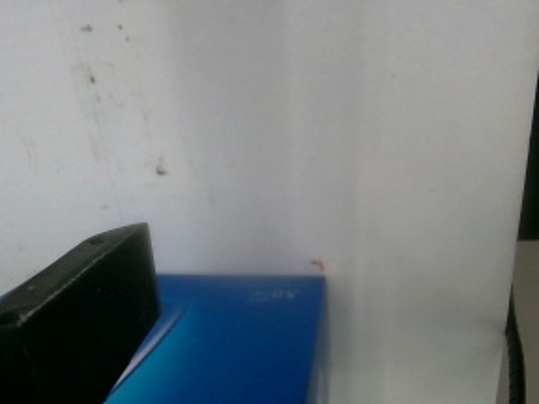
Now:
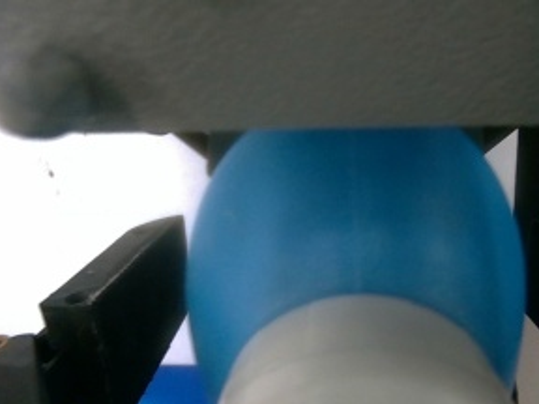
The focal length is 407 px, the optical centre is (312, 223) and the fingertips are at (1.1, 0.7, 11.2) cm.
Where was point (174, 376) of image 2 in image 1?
[201, 288]
